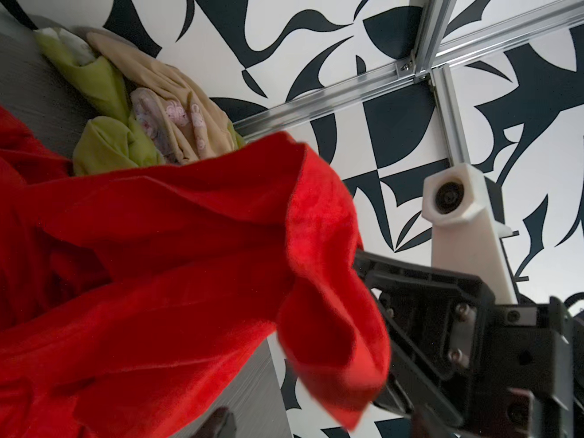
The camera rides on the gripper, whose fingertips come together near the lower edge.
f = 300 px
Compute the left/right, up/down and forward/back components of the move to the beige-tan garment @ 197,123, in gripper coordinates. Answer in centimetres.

14 centimetres left, then 6 centimetres up, then 32 centimetres forward.

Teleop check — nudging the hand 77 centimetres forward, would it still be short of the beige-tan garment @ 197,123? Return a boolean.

False

